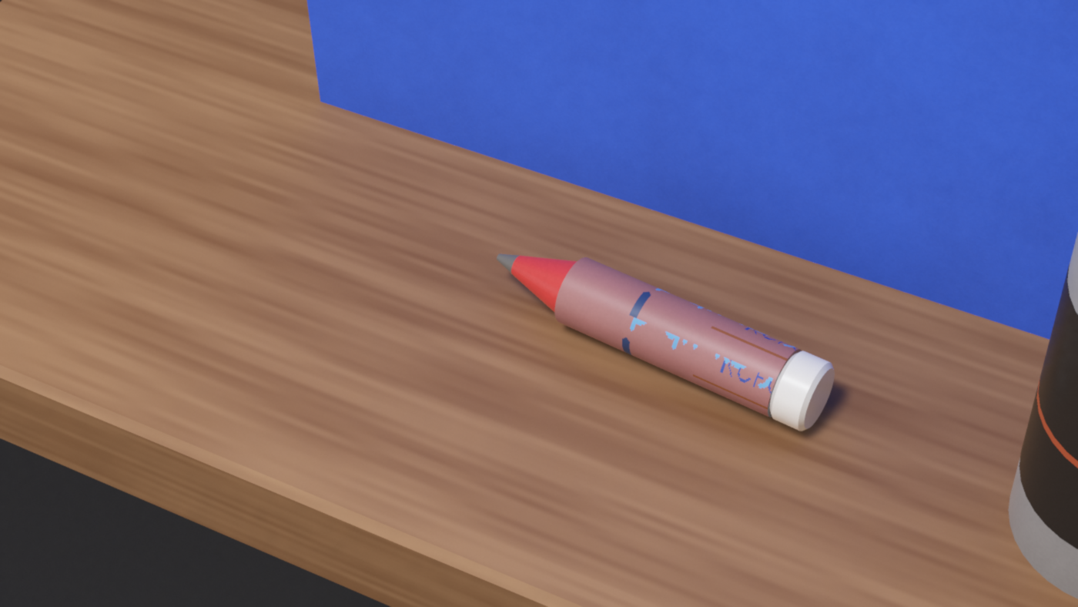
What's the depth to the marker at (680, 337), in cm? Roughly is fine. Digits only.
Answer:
43
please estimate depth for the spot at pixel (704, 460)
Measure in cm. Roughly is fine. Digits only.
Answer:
42
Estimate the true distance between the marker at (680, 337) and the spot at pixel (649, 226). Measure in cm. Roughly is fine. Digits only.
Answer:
5
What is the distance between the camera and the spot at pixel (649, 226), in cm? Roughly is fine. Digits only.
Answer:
47
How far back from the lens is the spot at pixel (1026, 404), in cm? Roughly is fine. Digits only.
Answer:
43
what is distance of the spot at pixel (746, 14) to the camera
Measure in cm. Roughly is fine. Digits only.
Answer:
42
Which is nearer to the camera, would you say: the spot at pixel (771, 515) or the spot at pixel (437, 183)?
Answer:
spot at pixel (771, 515)
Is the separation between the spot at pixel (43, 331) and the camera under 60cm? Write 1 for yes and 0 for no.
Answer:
1
